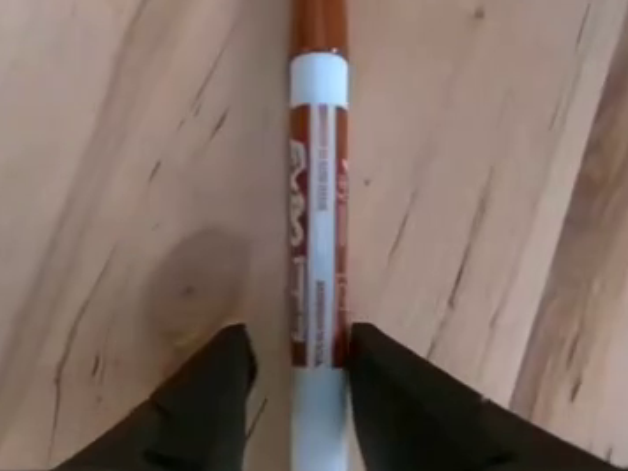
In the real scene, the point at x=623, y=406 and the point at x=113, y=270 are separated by 9.7cm, point to point.
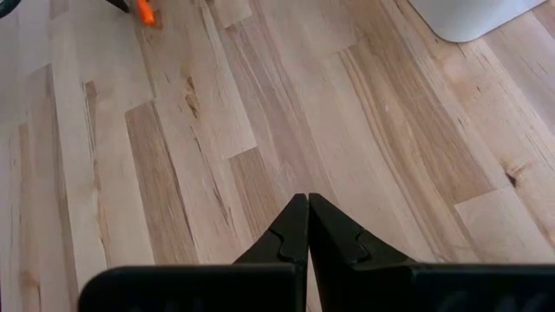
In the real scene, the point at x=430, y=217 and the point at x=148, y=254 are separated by 25.2cm, point to point.
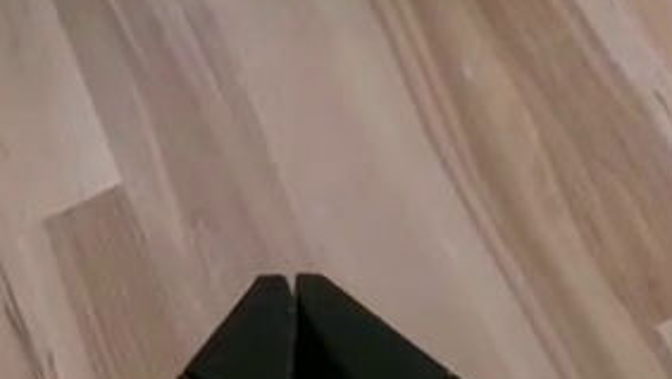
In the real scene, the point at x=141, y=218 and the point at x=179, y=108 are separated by 4.1cm, point to point.
